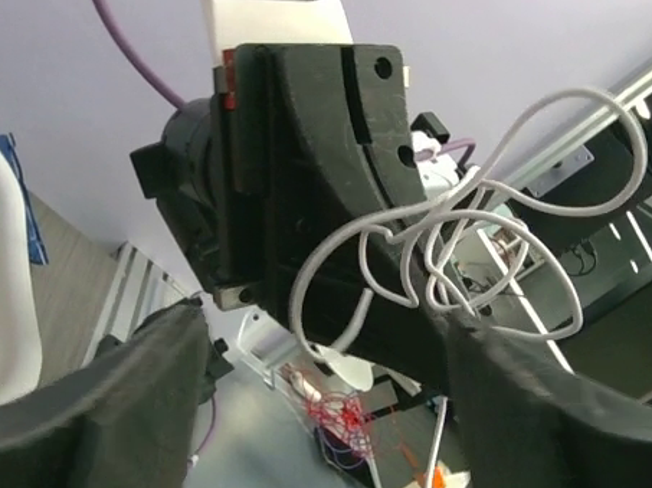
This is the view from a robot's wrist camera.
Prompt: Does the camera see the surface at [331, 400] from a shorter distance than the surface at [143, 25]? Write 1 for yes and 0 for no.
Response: 0

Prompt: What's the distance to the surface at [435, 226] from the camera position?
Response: 17.8 cm

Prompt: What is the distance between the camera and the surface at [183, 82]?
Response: 70.2 cm

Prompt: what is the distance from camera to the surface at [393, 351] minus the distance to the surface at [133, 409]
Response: 8.6 cm

